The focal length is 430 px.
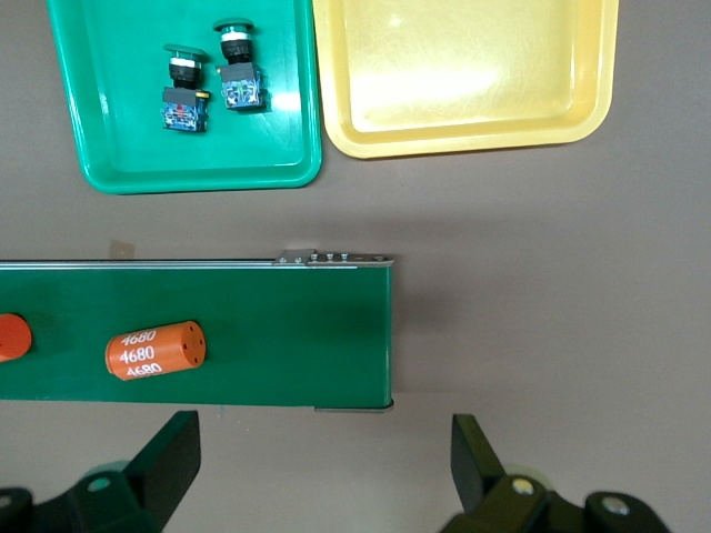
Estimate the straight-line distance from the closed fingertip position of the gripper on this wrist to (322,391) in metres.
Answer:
0.285

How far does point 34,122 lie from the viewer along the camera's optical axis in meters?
0.457

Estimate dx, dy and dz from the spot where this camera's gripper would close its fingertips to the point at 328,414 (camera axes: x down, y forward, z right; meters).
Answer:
(0.120, 0.363, -0.026)

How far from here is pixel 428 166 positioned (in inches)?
17.35

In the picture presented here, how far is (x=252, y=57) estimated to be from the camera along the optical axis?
1.385ft

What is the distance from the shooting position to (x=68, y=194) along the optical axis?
0.476 meters

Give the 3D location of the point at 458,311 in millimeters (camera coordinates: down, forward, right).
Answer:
(48, 480, 111)

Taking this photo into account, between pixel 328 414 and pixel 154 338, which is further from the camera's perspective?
pixel 328 414

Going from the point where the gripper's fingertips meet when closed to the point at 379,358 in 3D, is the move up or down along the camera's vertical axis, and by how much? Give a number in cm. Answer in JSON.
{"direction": "down", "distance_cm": 3.0}

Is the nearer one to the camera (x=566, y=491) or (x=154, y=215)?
(x=154, y=215)

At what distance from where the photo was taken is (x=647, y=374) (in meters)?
0.484

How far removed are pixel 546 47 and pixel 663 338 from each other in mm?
336

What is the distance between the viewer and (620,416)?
1.641ft

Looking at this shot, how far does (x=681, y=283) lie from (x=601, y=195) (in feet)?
0.438

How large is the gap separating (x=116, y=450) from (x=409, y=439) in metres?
0.386

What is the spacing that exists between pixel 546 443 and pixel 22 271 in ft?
1.995

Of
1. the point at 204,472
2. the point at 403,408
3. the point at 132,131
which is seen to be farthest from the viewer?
the point at 204,472

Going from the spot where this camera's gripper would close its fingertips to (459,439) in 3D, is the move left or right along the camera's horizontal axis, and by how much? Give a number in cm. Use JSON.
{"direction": "right", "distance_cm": 4.3}

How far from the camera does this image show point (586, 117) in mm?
398

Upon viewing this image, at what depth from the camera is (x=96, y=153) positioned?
44.6 centimetres

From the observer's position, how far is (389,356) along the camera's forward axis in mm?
431

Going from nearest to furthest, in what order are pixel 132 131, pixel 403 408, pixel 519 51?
1. pixel 519 51
2. pixel 132 131
3. pixel 403 408

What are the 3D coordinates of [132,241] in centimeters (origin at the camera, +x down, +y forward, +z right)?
(-3.0, 48.6, -25.6)

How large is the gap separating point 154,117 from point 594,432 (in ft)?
2.008

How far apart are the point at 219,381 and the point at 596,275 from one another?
41.4 cm

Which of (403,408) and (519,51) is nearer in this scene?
(519,51)

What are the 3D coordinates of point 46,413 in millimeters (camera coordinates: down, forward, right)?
(190, 554, -407)
